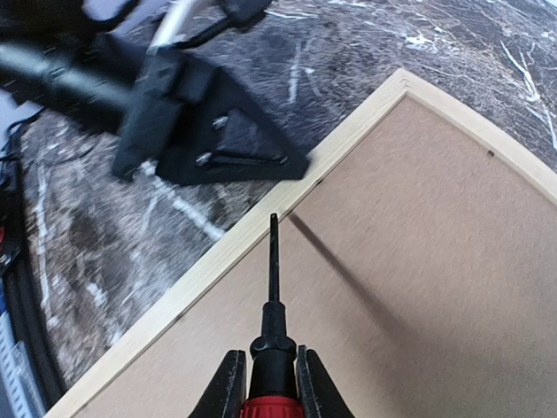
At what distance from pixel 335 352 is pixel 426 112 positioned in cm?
16.8

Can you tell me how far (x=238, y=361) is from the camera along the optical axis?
7.6cm

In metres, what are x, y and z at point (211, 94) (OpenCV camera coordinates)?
(-0.032, -0.054, 0.134)

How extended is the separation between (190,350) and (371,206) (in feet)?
0.458

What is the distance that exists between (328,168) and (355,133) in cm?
3.2

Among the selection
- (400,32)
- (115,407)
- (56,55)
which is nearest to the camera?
(56,55)

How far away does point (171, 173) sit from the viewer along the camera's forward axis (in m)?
0.149

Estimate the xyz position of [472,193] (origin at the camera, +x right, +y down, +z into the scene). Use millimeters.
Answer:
(120, -10, 162)

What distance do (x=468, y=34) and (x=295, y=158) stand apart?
0.784 feet

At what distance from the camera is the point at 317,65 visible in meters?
0.256

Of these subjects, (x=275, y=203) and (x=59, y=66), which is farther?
(x=275, y=203)

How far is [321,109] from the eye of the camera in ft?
0.772

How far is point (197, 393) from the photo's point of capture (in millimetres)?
158

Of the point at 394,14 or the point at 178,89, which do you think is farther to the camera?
the point at 394,14

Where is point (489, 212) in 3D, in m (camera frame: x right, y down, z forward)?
(0.129, 0.002, 0.155)

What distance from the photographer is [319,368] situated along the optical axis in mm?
72

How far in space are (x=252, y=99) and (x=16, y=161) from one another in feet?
1.491

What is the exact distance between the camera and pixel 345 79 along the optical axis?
242 millimetres

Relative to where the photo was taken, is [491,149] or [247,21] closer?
[247,21]

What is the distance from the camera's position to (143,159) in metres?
0.122

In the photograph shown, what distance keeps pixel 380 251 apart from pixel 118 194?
0.768ft

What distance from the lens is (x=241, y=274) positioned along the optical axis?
0.181 m

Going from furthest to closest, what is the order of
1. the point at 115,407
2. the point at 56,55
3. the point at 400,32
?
the point at 400,32, the point at 115,407, the point at 56,55
